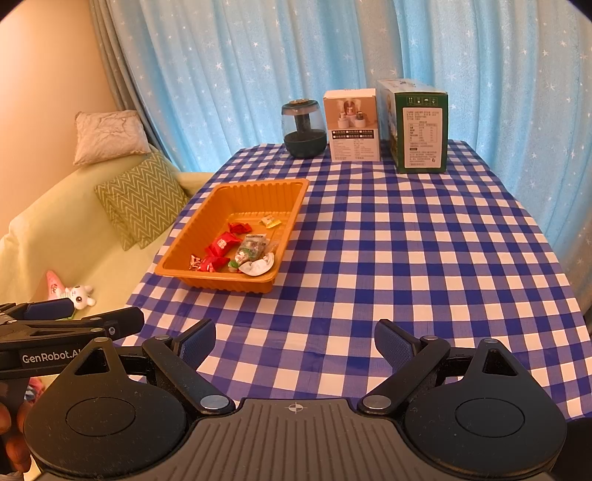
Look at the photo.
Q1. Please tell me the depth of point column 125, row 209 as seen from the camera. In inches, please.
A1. 45.2

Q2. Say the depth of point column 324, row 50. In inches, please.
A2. 30.1

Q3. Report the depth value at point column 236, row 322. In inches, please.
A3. 15.6

